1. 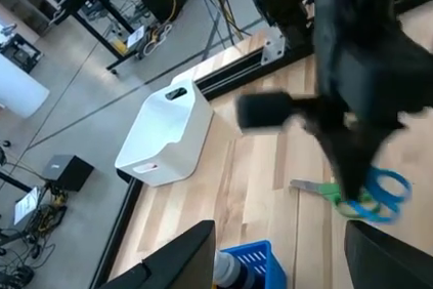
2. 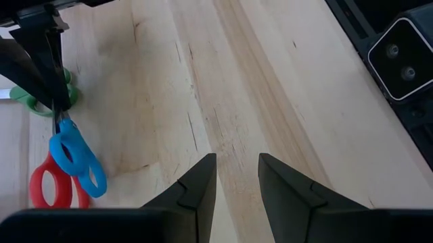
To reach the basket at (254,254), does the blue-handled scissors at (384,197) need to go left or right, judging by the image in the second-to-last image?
left

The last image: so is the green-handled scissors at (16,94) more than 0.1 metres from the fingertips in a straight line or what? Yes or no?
yes

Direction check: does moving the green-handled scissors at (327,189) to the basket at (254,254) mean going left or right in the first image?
left

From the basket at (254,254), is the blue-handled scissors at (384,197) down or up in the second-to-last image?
up

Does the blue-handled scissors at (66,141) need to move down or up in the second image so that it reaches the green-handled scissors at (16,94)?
up

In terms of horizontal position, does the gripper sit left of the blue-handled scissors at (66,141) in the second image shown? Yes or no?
no

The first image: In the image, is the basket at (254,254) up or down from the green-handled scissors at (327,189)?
down

